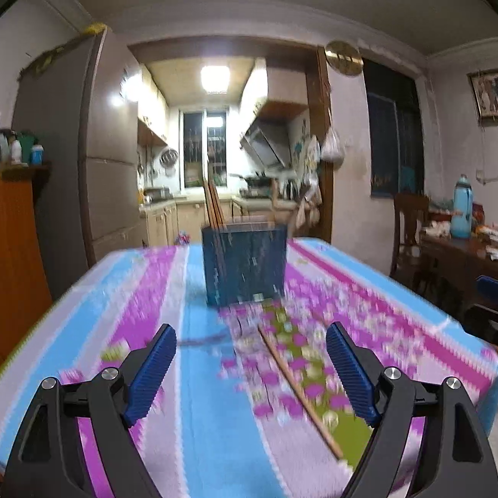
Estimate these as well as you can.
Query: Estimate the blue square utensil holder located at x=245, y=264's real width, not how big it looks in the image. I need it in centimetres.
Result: 14.1 centimetres
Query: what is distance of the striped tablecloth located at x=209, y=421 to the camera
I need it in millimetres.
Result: 188 millimetres
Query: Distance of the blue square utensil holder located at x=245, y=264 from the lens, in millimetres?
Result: 383 millimetres
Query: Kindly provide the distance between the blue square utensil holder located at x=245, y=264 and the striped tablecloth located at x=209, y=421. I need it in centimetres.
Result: 24.8 centimetres
